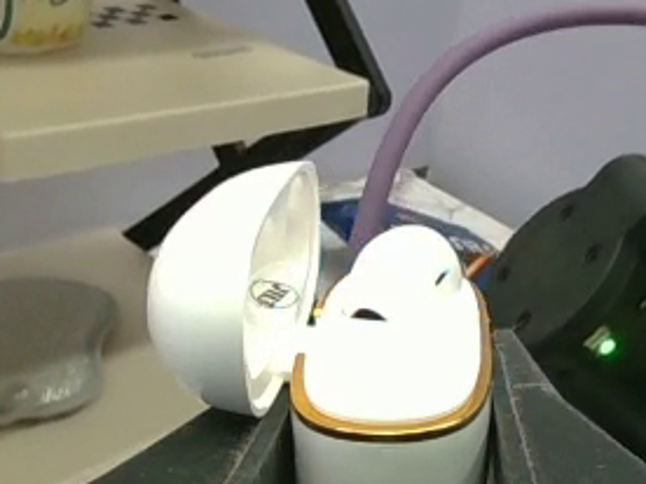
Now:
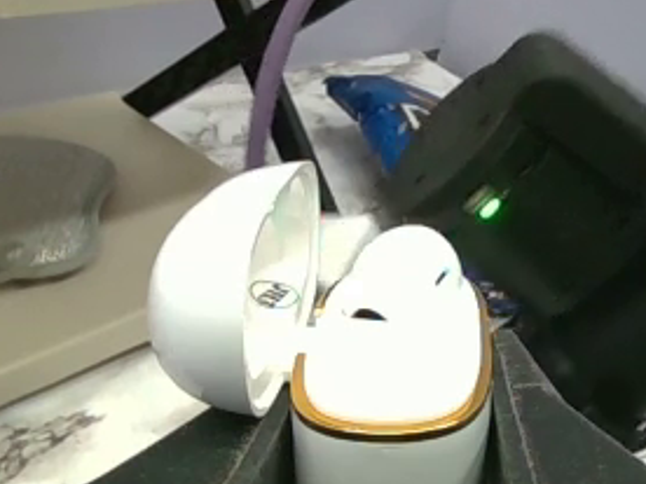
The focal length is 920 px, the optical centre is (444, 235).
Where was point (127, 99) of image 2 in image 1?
[127, 234]
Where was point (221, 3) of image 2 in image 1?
[218, 151]
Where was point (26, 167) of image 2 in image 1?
[31, 307]
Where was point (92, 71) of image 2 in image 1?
[93, 209]
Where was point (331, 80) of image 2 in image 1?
[322, 206]
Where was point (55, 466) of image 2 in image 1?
out of view
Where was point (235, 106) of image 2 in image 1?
hidden
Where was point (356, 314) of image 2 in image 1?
moved
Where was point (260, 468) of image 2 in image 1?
on the gripper
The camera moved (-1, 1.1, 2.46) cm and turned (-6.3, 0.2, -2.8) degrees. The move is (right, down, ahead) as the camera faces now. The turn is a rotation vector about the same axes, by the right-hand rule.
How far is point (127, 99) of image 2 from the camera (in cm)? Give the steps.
In image 1: (127, 234)
Lens distortion: small
With the camera's turn undone = (127, 234) rotated by (6.3, -0.2, 2.8) degrees = (124, 117)
Shift in y = 117 - 99 = 18 px
Pixels from centre = 117 - 235 = -118 px
Depth = (focal length * move down - pixels from centre * move ahead) / shift = (920 * 1.1 - (-118) * 2.46) / 18 = (1012 - (-290.28)) / 18 = 1302.28 / 18 = 72.3 cm
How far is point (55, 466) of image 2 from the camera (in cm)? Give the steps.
In image 1: out of view, so can't triangulate
Depth by eye ≈ 44.5 cm
